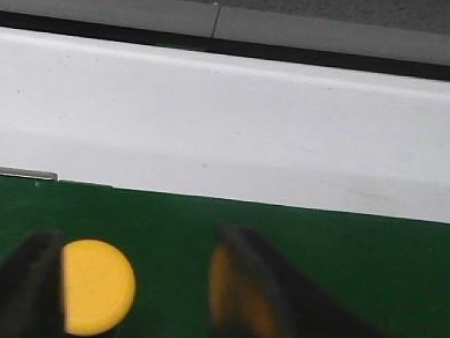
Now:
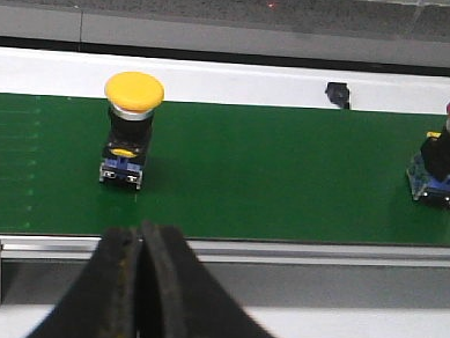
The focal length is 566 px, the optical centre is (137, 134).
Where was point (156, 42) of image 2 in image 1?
[317, 46]
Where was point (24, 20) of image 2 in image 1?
[143, 11]
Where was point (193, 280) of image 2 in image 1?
on the gripper
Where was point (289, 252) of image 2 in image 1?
out of view
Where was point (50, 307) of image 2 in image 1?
out of view
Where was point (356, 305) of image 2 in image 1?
out of view
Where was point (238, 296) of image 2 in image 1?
out of view
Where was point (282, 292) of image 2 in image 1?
out of view
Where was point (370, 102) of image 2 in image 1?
out of view
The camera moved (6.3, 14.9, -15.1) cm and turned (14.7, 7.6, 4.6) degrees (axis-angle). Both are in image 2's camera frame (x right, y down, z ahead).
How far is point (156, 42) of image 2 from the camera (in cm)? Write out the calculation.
In image 1: (317, 46)
Lens distortion: small
Corrected for the turn = (317, 46) rotated by (-14.7, -7.6, -4.6) degrees = (234, 182)
Parallax in y = 182 - 42 = 140 px
Pixels from centre = 182 - 134 = 48 px
Depth = (focal length * move down - pixels from centre * move ahead) / parallax = (566 * 14.9 - 48 * (-15.1)) / 140 = (8433.4 - (-724.8)) / 140 = 9158.2 / 140 = 65.4 cm
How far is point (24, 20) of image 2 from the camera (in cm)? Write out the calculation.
In image 1: (143, 11)
Lens distortion: small
Corrected for the turn = (143, 11) rotated by (-14.7, -7.6, -4.6) degrees = (64, 161)
Parallax in y = 161 - 20 = 141 px
Pixels from centre = 161 - 134 = 27 px
Depth = (focal length * move down - pixels from centre * move ahead) / parallax = (566 * 14.9 - 27 * (-15.1)) / 141 = (8433.4 - (-407.7)) / 141 = 8841.1 / 141 = 62.7 cm
